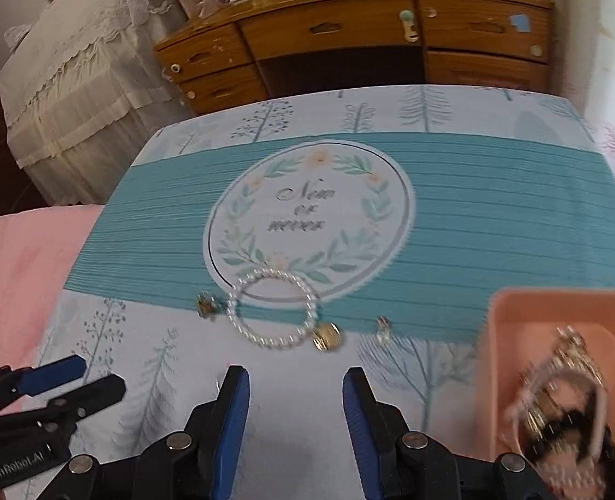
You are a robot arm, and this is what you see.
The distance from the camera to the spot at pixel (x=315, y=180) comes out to 33.1 cm.
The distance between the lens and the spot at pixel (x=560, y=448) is 12.3 cm.
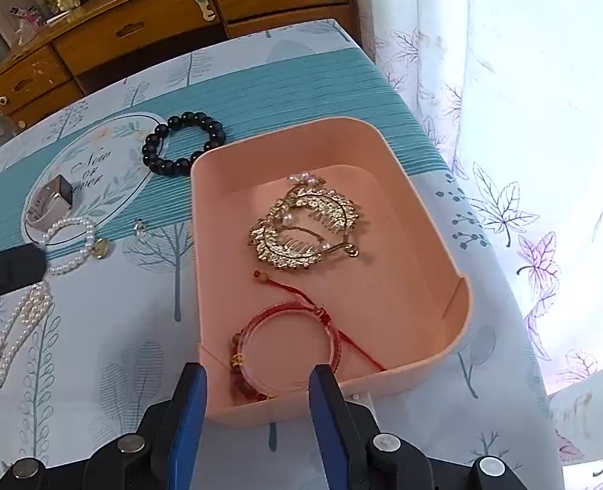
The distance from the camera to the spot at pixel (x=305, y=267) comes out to 22.3 cm.
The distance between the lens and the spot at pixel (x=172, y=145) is 33.4 cm.
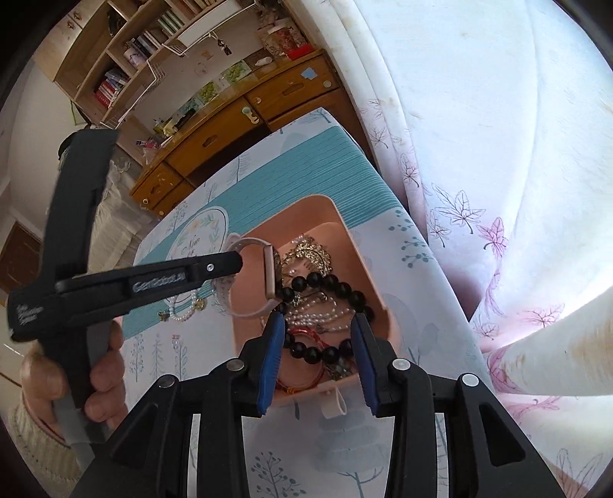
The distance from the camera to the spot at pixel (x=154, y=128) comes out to 106.6 cm.
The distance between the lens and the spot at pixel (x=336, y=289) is 20.7 cm.
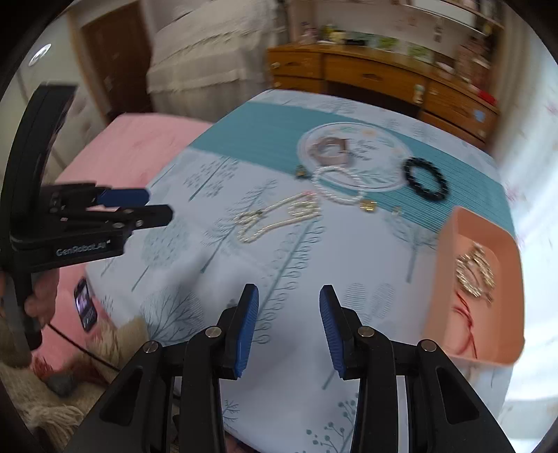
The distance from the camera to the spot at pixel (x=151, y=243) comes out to 26.4 cm.
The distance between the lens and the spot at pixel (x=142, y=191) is 18.0 cm.
